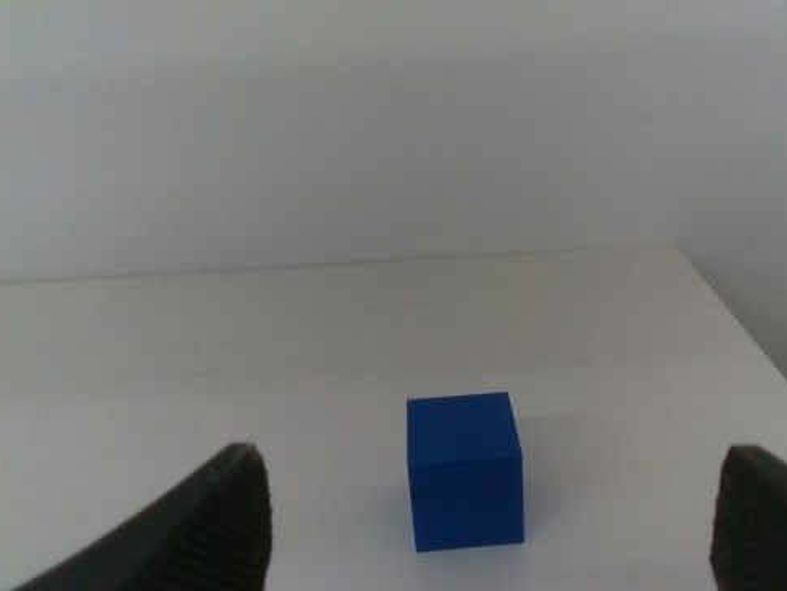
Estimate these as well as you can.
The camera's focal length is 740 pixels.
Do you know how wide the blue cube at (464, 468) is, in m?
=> 0.049 metres
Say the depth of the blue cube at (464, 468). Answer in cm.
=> 31.4 centimetres
